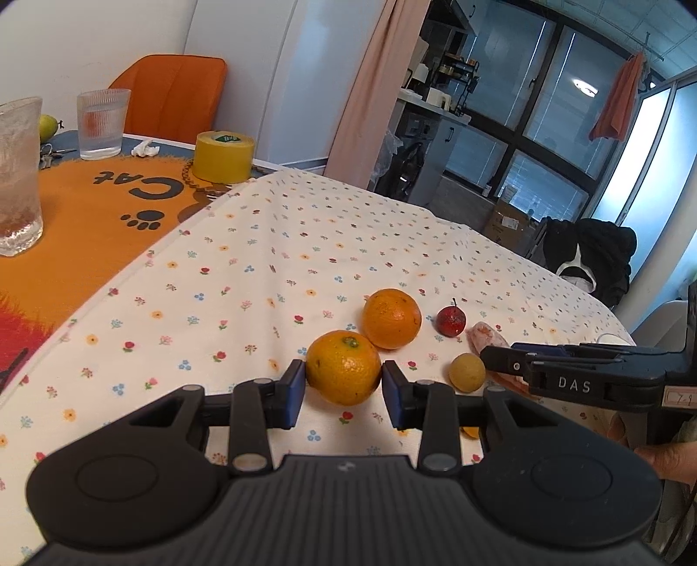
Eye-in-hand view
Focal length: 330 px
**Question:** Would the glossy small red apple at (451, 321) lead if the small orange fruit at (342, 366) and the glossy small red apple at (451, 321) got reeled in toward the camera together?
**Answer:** no

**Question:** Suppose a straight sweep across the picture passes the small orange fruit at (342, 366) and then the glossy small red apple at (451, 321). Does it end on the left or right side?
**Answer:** right

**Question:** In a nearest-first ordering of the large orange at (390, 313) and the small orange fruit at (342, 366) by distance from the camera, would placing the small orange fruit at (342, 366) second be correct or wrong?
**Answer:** wrong

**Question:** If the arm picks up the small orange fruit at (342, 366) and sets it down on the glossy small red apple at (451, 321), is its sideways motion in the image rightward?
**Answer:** yes

